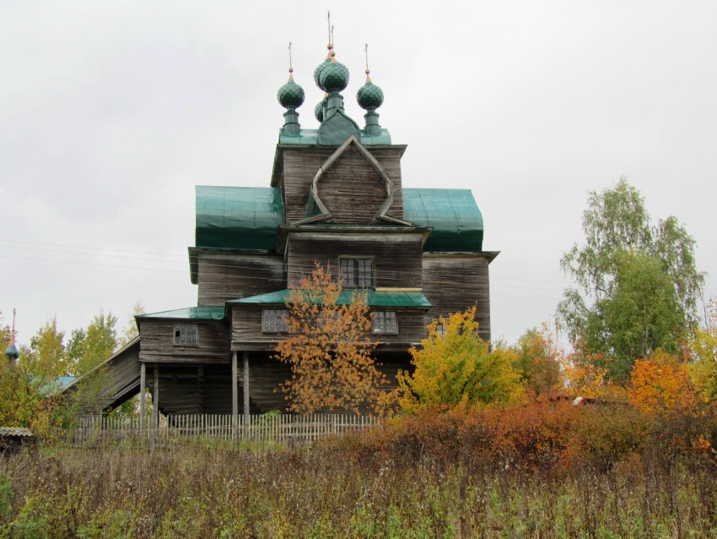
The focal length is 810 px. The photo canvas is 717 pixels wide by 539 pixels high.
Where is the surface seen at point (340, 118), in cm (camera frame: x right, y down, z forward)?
(-77, -640, 3453)

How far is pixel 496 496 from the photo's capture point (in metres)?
10.5

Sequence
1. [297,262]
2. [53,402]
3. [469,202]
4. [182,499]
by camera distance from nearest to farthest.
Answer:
[182,499] → [53,402] → [297,262] → [469,202]

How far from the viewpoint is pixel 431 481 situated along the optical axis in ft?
38.1

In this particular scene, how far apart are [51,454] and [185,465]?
4938 millimetres

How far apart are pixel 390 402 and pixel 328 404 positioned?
7.04 ft

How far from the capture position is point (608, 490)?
1006 cm

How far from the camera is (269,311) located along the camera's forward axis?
2805 centimetres

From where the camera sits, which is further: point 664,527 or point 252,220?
point 252,220

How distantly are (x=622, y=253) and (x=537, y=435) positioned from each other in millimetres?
24245

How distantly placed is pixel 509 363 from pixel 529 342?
3259 cm

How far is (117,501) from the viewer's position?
10.1 metres

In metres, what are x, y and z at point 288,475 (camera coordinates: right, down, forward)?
(-1.02, 3.01, 11.90)

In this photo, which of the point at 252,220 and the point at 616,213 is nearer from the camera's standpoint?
the point at 252,220

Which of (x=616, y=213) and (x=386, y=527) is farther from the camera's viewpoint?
(x=616, y=213)

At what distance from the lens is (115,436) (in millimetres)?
22625

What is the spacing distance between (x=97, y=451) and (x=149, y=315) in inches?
371

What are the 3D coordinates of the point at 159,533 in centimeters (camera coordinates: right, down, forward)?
(-228, 301, 927)

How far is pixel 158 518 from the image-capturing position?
9773 millimetres

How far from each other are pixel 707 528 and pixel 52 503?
307 inches

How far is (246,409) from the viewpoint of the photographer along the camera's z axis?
88.3 feet

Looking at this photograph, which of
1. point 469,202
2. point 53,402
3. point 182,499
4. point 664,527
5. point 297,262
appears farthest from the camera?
point 469,202

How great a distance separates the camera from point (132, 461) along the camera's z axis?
1544 cm
